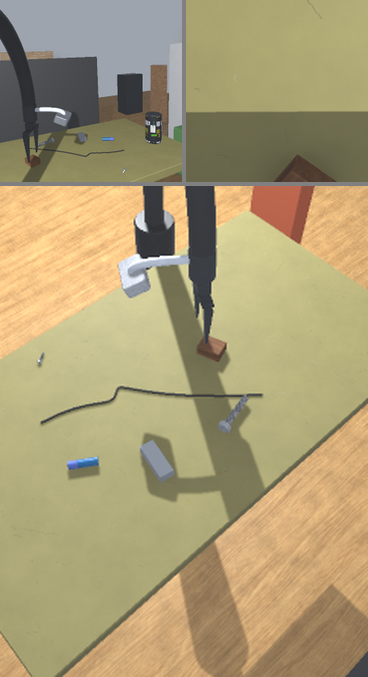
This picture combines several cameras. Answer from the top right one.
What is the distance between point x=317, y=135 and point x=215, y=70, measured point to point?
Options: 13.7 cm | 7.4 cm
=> 7.4 cm
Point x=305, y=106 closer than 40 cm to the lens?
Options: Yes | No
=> Yes
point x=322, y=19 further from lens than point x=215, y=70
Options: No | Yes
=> No
